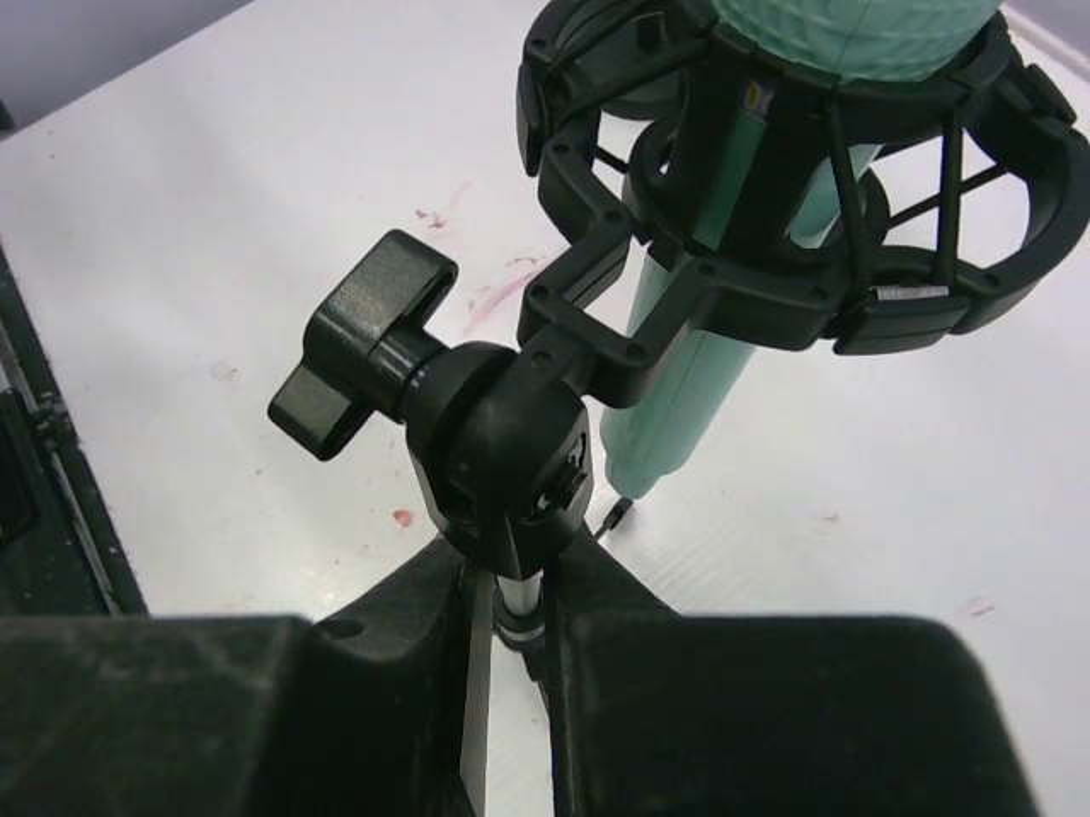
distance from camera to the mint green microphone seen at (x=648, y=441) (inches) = 8
